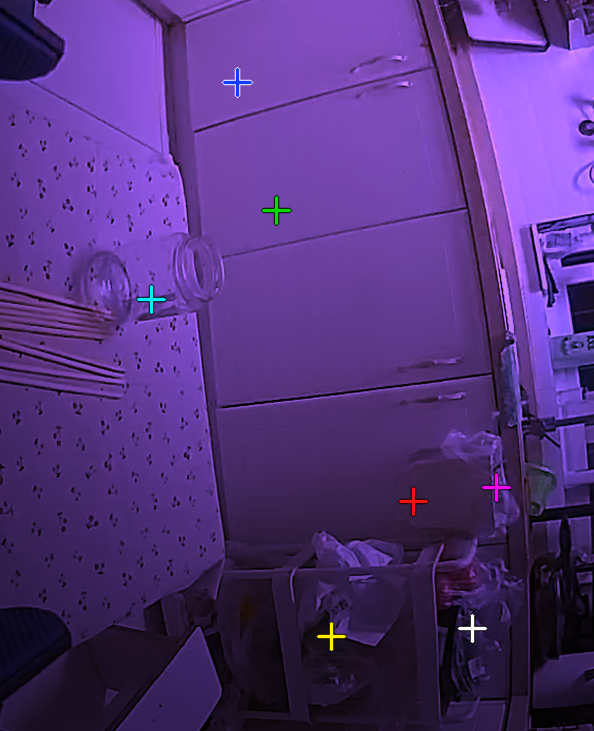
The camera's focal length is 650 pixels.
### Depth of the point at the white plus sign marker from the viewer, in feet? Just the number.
3.7

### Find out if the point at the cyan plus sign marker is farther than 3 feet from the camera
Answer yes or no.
no

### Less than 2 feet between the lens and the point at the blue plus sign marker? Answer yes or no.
no

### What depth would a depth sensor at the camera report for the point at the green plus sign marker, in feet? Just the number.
5.0

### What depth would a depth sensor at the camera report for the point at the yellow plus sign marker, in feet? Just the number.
3.8

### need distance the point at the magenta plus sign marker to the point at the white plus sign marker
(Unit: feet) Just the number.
0.9

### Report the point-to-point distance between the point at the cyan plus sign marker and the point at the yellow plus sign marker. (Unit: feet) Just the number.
2.7

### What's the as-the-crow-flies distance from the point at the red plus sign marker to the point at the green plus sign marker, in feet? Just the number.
2.4

